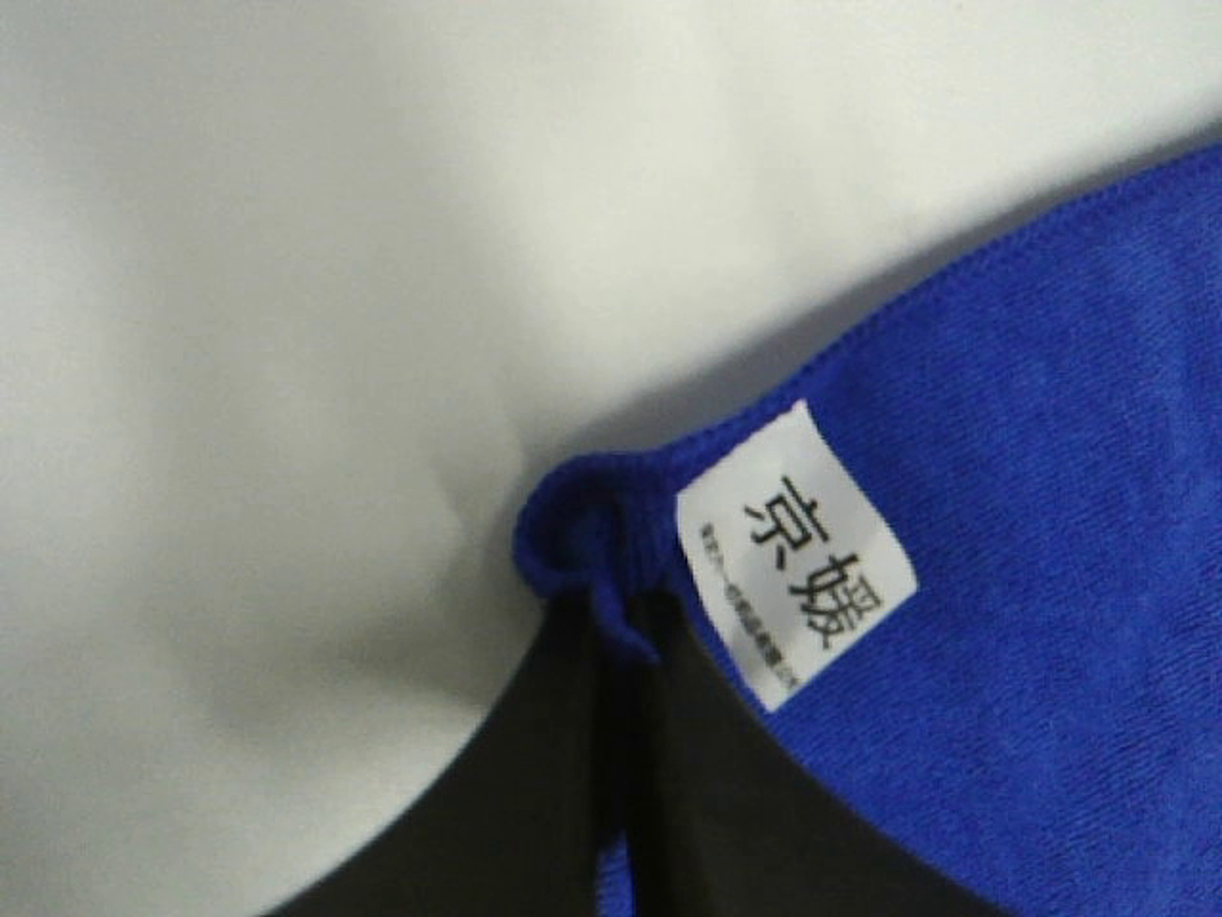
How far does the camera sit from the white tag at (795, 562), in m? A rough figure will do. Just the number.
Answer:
0.13
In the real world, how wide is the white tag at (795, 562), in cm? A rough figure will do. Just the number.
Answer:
3
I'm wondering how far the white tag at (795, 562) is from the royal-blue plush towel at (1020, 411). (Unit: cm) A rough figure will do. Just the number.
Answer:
4
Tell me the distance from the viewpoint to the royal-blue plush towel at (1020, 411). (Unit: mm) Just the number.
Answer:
140
